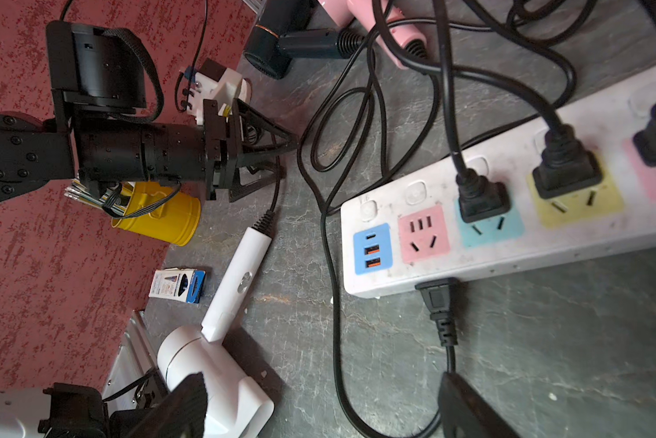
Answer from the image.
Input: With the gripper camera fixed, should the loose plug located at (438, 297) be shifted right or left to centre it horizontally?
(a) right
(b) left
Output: (b) left
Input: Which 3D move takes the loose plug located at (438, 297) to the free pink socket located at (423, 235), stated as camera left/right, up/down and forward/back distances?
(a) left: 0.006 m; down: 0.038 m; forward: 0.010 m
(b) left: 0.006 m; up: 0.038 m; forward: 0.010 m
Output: (b) left: 0.006 m; up: 0.038 m; forward: 0.010 m
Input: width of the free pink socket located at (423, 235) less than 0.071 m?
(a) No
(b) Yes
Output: (b) Yes
